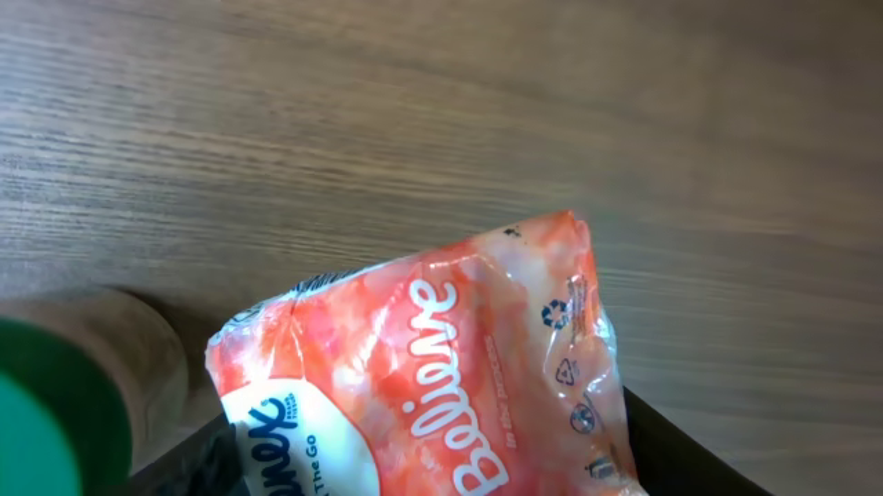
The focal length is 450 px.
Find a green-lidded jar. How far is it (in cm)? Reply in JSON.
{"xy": [117, 358], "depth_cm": 11.1}
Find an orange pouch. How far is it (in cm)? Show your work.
Position in the image: (455, 358)
Edge pixels: (238, 444), (615, 350)
Span in pixels = √((615 − 238)² + (444 − 350)²) = 389 px
Physical span ≈ 6.3 cm
Depth = focal length × physical span ÷ span in pixels = 450 × 6.3 ÷ 389 = 7.3 cm
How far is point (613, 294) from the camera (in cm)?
21.8
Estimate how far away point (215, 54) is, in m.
0.166
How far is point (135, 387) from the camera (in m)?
0.113
